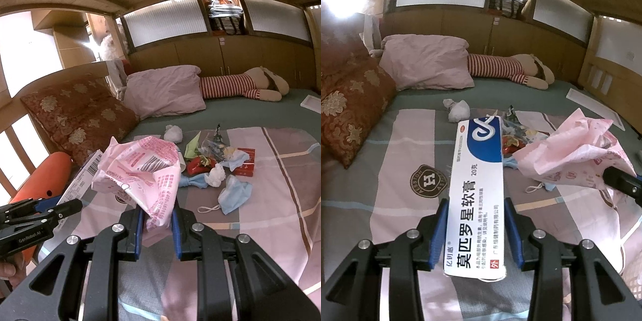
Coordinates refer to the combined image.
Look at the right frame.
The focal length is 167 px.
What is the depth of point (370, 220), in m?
0.244
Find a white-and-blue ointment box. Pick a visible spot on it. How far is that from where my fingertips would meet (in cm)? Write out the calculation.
Where the fingertips would meet: pixel (475, 205), depth: about 13.1 cm
White-and-blue ointment box: pixel (478, 187), depth: about 11.2 cm
Forward = object depth - fingertip depth = 11.2 - 13.1 = -1.9 cm
Right of the fingertips: about 0.2 cm
Down from the fingertips: about -1.7 cm
Distance = sqrt(forward^2 + right^2 + down^2) = sqrt((-1.9)^2 + 0.2^2 + (-1.7)^2) = 2.6 cm
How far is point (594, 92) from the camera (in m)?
1.239
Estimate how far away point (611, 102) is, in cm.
107.7
